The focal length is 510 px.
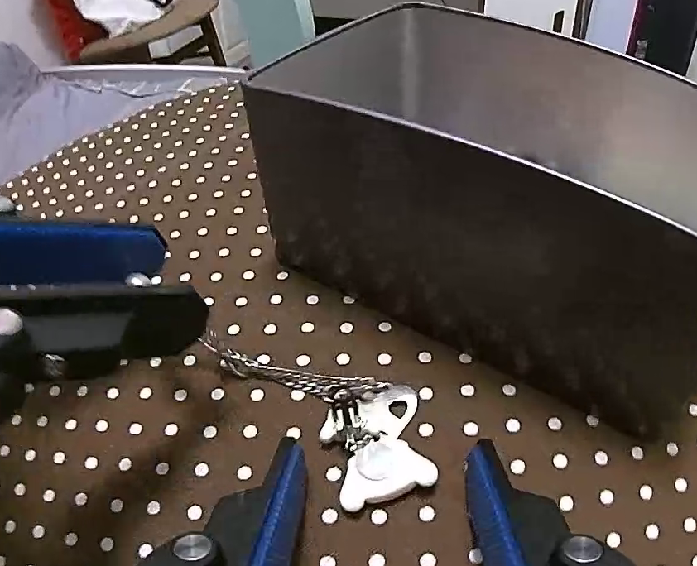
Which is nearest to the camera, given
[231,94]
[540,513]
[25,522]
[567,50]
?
[540,513]

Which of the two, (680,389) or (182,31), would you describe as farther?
(182,31)

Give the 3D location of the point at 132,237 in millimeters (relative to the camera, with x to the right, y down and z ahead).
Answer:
(-57, -13, 128)

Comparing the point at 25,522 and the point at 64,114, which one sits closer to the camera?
the point at 25,522

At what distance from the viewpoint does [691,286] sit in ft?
0.282

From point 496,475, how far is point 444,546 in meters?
0.025

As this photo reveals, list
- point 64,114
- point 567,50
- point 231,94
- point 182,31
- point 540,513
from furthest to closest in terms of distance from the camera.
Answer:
point 182,31, point 64,114, point 231,94, point 567,50, point 540,513

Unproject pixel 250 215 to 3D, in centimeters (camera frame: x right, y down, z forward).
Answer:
(-3.8, -2.6, 19.6)

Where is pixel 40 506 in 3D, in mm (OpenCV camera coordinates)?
(-89, 61, 117)

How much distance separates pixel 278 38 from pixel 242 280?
609 millimetres

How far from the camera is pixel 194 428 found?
0.438ft

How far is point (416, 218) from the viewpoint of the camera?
124mm

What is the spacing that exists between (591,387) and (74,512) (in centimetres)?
14.5

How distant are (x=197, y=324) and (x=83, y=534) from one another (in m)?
0.067

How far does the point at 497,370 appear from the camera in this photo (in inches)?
5.54

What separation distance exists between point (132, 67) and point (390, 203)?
0.892 m

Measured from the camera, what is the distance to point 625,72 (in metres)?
0.145

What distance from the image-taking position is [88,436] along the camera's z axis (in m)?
0.133

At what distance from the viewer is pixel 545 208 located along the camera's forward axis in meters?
0.098

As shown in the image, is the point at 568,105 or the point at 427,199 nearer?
the point at 427,199

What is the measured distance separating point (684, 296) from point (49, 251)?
0.481 ft

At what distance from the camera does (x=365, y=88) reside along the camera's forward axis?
7.22 inches

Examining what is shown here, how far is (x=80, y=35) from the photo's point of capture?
4.358ft
